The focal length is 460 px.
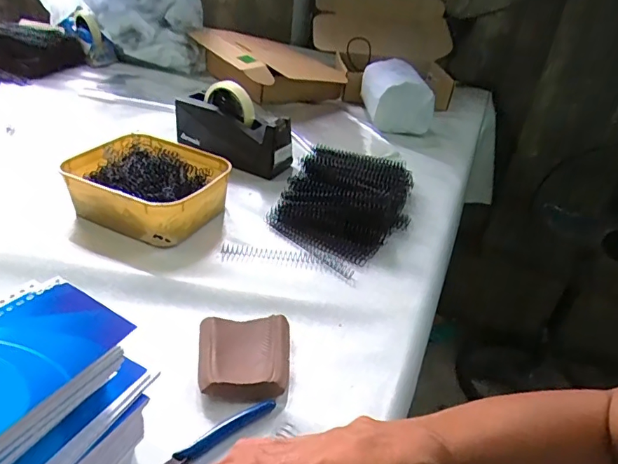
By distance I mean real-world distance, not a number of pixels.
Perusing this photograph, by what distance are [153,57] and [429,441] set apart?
1.160 metres

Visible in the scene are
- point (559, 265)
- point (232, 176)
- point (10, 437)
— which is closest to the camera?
point (10, 437)

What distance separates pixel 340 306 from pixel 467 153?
0.580m

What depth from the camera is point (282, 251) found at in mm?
599

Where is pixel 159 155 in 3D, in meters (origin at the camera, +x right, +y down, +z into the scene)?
(-0.222, -0.114, 0.684)

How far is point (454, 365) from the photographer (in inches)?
62.61

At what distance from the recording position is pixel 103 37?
1152 millimetres

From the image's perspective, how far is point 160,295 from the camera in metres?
0.517

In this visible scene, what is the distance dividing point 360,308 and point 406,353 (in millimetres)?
73

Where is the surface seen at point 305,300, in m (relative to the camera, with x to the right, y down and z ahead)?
(-0.004, 0.079, 0.531)

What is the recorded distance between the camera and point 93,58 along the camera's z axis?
115.3 cm

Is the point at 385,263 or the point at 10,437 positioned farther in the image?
the point at 385,263

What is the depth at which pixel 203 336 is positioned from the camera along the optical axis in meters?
0.457

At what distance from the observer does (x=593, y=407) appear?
1.079ft

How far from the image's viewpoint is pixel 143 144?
0.709m

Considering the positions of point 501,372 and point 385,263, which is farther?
point 501,372

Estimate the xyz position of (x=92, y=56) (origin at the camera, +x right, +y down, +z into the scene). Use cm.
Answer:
(-54.3, -43.9, 115.3)

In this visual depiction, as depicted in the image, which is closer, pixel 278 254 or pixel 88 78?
pixel 278 254

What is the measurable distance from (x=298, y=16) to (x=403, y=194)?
1.050 meters

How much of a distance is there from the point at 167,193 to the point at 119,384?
12.88 inches

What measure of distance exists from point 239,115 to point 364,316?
435 mm

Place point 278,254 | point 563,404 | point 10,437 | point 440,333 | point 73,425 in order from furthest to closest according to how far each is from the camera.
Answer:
point 440,333, point 278,254, point 563,404, point 73,425, point 10,437

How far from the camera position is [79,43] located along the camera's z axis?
1.155 m
